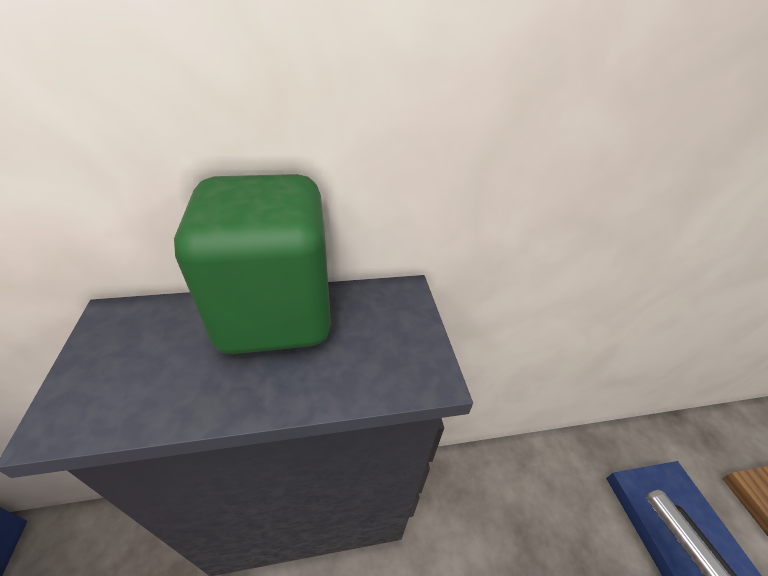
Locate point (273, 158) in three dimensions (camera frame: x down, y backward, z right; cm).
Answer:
(-28.7, -81.5, -24.5)

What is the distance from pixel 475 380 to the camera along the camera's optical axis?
163.3cm

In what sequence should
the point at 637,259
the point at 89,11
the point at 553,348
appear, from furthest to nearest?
the point at 553,348 > the point at 637,259 > the point at 89,11

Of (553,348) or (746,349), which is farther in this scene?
(746,349)

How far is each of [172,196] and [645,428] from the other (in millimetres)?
2687

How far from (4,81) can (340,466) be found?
1090 millimetres

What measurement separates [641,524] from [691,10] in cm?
208.2

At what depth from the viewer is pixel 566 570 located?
1678 mm

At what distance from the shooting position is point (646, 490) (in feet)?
6.155

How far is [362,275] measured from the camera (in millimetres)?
1095

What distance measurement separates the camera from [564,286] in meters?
1.293

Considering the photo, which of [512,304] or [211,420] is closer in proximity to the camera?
[211,420]

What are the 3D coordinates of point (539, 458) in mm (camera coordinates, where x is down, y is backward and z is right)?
(948, -2046, 865)

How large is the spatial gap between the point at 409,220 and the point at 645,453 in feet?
6.981

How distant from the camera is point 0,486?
61.21 inches

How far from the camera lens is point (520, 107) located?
83.2 cm

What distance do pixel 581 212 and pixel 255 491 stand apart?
1.238m

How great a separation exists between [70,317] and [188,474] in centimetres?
55.0

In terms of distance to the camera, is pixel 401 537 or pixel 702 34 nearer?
pixel 702 34

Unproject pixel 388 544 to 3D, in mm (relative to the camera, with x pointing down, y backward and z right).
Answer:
(1194, -1713, 21)

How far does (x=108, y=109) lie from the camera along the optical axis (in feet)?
2.294

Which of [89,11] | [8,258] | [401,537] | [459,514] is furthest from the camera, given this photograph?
[459,514]

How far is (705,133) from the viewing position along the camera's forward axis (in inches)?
37.93
